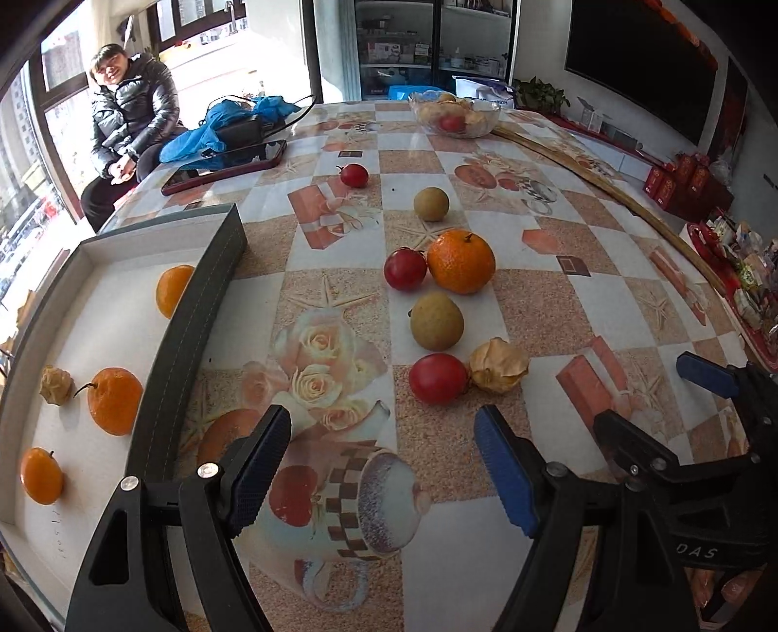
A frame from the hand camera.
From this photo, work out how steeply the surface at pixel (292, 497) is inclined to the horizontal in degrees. Roughly 2 degrees.
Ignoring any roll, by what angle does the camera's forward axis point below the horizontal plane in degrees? Roughly 53 degrees.
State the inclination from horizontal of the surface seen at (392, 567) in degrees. Roughly 0 degrees.
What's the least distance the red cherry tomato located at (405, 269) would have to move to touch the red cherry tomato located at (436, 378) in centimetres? Roughly 5 centimeters.
